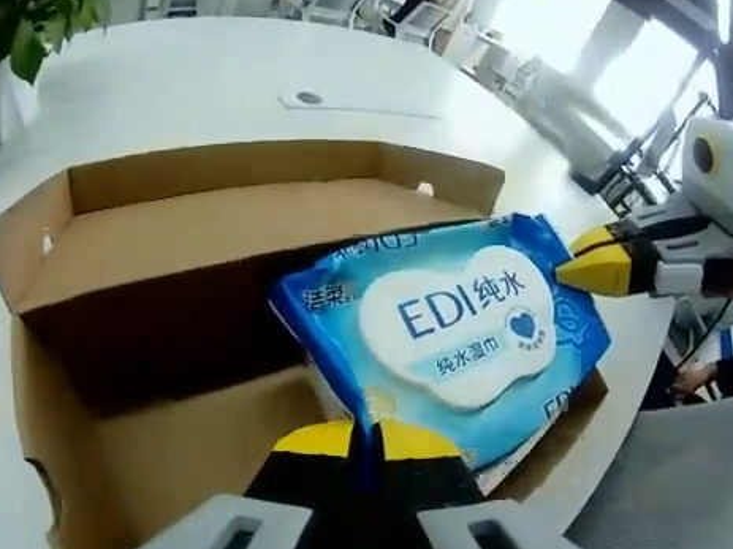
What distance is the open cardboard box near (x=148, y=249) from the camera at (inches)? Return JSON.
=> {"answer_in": 5.6}
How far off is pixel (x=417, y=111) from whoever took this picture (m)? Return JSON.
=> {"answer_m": 0.540}
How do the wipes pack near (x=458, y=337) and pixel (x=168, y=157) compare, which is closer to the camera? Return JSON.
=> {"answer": "wipes pack near (x=458, y=337)"}
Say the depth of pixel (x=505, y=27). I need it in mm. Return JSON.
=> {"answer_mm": 3538}
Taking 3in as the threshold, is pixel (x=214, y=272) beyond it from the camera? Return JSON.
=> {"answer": true}
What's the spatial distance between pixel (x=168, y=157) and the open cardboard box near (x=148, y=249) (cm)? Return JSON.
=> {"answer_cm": 12.2}
